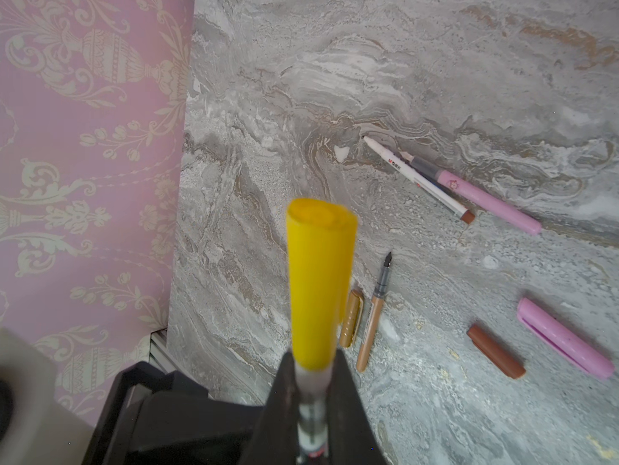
Which direction, right or left as seen in the image, should the yellow cap at (314,334) be nudged to get it closer to the brown cap at (501,357)?
right
The gripper is over the tan pen at (379,294) and must go to the pink cap at (532,315). Which way across the image should it move, right or left?
right
Would an on-camera flash light the yellow cap at (314,334) less strongly than the pink cap at (532,315)?
no
Scanning the image left to right, which of the pink pen at (439,175) or the pink cap at (532,315) would the arm reach last?
the pink cap
If a card slides sideways across the lens and the pink pen at (439,175) is still visible after the yellow cap at (314,334) is hidden, which side did the card come from, right or left?
left
When a scanner sweeps this picture from top to bottom, does it reach the pink pen at (439,175) earlier than the yellow cap at (314,334)?
yes
